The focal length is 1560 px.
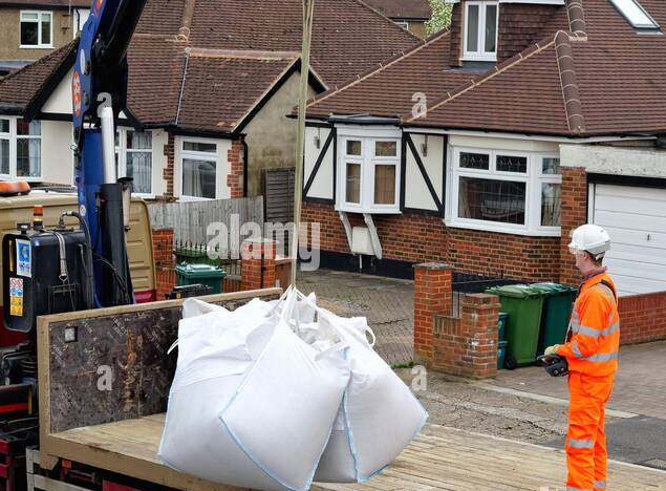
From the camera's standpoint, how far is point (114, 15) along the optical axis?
13.0 m

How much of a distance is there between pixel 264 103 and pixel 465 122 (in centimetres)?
598

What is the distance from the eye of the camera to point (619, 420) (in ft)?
56.4

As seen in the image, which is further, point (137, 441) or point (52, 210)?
point (52, 210)

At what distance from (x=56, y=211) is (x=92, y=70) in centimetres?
122

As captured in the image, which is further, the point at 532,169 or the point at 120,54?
the point at 532,169

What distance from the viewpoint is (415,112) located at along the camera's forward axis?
27.4m

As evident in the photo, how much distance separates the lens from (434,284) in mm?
19711

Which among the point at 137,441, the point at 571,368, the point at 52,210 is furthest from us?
the point at 52,210

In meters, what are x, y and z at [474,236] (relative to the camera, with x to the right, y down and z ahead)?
(2.36, -0.15, 26.16)

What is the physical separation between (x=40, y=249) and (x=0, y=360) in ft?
3.03

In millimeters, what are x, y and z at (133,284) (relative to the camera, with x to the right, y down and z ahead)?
(-1714, 338, 13354)

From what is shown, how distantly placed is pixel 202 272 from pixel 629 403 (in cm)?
600

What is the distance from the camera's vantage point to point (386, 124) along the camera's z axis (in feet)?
90.6

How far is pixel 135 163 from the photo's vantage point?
32.8m

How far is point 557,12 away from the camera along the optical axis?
28.0 m

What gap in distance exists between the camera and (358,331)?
386 inches

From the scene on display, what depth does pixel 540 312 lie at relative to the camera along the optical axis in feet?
64.8

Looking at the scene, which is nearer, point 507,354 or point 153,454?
point 153,454

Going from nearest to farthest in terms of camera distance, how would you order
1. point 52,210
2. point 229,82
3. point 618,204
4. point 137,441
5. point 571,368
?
point 571,368 < point 137,441 < point 52,210 < point 618,204 < point 229,82

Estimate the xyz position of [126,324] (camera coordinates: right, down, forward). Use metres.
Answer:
(-1.48, 0.57, 11.13)

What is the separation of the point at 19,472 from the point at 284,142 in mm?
20291

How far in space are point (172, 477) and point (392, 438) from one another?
1.49 metres
